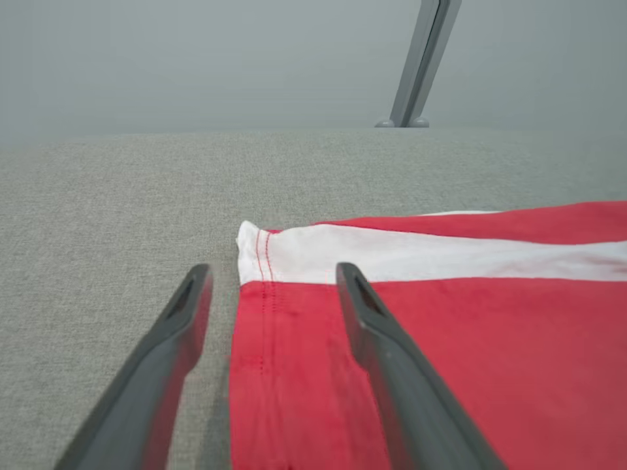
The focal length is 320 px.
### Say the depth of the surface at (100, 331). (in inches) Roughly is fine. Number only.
6

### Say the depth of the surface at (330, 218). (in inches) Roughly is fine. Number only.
9

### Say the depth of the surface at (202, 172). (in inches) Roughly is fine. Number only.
10

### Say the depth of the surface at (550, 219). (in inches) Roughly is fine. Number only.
8

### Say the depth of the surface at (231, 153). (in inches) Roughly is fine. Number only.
11

